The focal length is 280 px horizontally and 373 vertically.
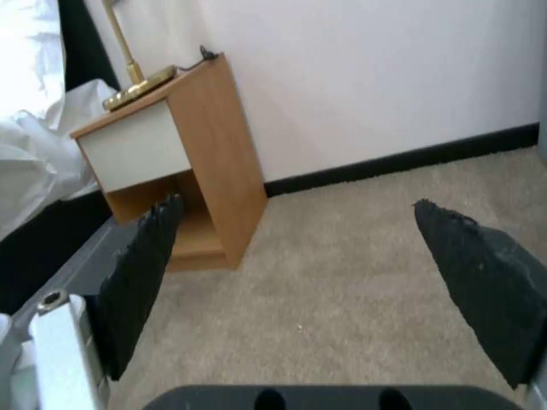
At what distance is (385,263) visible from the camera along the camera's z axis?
0.67 metres

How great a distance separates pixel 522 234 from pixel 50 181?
1.17m

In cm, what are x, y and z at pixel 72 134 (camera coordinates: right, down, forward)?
(-60.9, -16.2, 83.9)

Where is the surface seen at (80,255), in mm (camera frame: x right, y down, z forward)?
(-634, 123, 911)

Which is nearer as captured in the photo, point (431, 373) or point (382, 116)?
point (431, 373)

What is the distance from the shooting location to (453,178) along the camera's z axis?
0.78 m

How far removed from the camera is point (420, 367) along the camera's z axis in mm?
478

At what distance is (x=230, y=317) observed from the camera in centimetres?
73.1

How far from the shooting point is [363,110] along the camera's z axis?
87.1cm

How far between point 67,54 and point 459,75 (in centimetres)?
132.4

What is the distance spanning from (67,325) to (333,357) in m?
0.55

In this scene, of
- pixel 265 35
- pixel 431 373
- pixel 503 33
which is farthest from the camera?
pixel 265 35

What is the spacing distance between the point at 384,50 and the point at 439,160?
303 millimetres

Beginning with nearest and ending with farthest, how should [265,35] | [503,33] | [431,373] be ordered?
[431,373], [503,33], [265,35]

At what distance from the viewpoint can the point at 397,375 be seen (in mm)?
483

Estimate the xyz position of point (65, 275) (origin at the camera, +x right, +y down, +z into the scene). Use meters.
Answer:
(-0.641, 0.161, 0.852)

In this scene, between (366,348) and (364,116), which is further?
(364,116)

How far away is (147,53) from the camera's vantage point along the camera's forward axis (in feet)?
3.46

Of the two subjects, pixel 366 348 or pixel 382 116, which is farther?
pixel 382 116

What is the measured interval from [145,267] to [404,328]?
1.837 ft

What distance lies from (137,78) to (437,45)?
86.3 centimetres

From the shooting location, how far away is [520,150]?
0.76 meters

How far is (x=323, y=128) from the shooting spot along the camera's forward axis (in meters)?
0.94
